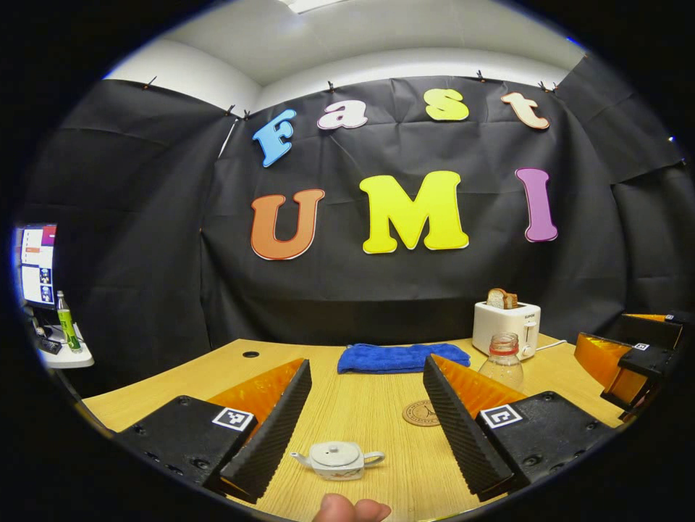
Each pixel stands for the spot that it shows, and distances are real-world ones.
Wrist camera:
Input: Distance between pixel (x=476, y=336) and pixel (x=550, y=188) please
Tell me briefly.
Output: Just about 66.2 cm.
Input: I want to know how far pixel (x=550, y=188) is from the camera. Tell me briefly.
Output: It's 55.5 cm away.
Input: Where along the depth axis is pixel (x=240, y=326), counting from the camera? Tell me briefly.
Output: Estimated at 83.9 cm.
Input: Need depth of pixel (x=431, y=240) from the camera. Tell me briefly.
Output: 69.8 cm or so.
